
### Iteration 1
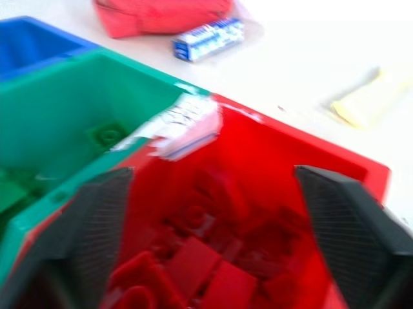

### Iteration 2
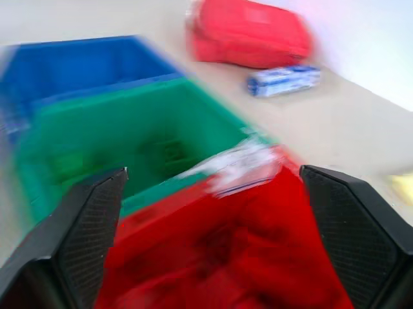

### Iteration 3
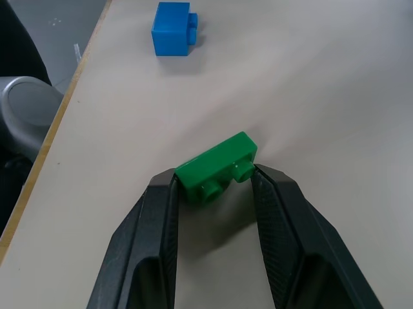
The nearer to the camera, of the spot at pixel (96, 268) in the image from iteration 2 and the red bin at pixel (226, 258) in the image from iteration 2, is the spot at pixel (96, 268) in the image from iteration 2.
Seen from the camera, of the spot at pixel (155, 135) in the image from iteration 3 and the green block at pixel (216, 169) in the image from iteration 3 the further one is the spot at pixel (155, 135) in the image from iteration 3.
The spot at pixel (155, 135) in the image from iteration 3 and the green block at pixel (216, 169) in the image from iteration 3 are four centimetres apart.
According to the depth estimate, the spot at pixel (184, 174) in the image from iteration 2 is seventeen centimetres from the camera.
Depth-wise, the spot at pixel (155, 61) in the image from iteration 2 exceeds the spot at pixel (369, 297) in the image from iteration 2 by twenty-two centimetres.
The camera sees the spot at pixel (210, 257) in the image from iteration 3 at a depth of nine centimetres.
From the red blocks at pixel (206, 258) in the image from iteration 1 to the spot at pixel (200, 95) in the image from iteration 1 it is eleven centimetres.
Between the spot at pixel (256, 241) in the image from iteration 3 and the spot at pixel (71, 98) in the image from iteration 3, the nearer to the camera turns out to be the spot at pixel (256, 241) in the image from iteration 3.
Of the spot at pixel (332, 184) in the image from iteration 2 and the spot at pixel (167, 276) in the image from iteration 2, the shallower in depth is the spot at pixel (332, 184) in the image from iteration 2.
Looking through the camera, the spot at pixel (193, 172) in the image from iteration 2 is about seventeen centimetres away.
